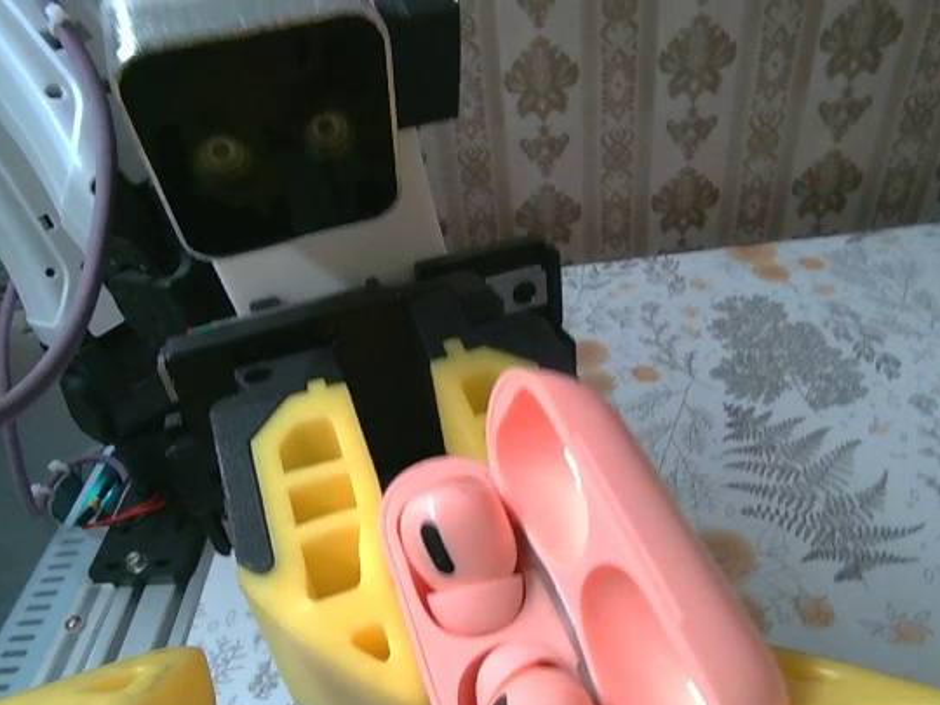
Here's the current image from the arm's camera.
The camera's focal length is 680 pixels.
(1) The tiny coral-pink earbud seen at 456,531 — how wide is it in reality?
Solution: 0.015m
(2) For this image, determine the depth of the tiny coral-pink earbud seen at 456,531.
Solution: 0.089m
